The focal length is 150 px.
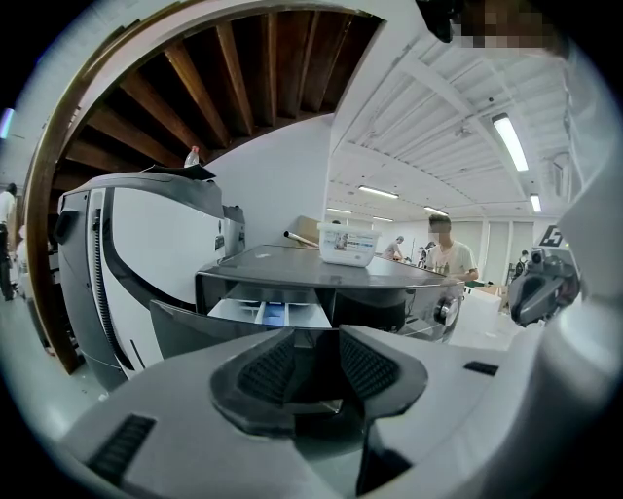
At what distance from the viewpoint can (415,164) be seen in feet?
7.48

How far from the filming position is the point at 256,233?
1475 millimetres

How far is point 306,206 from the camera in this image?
1600 mm

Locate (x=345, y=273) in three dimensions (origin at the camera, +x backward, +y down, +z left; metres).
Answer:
(-0.283, 0.044, -0.063)

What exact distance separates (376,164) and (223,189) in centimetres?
272.6

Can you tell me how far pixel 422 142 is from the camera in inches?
64.38

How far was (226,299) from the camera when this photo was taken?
19.3 centimetres

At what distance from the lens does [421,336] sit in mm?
235

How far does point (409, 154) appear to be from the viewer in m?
2.04

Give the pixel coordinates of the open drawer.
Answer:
[268,312]

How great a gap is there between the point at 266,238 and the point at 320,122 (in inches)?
61.30

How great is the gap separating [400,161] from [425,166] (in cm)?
55.9

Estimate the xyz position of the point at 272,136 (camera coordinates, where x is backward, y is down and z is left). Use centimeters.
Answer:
(-134.1, -124.4, 44.5)

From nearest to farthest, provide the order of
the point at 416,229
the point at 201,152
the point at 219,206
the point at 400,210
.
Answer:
the point at 219,206 → the point at 201,152 → the point at 400,210 → the point at 416,229

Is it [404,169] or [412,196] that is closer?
[404,169]

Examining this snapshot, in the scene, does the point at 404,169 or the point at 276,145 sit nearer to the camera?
the point at 276,145

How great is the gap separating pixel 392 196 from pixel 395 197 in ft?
0.45

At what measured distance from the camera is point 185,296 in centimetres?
33.6
